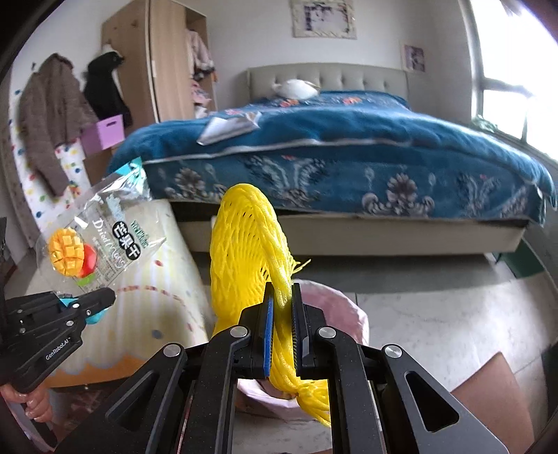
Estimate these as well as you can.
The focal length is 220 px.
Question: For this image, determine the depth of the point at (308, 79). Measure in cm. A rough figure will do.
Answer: Roughly 184 cm

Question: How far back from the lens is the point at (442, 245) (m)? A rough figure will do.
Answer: Roughly 0.62 m

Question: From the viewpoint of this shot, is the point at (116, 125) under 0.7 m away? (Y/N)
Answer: N

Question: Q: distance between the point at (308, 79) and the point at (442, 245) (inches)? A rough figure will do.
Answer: Roughly 84 in

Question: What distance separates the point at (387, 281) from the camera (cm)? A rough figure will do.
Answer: Roughly 75 cm

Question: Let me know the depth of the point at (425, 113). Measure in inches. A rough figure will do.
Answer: Roughly 70 in

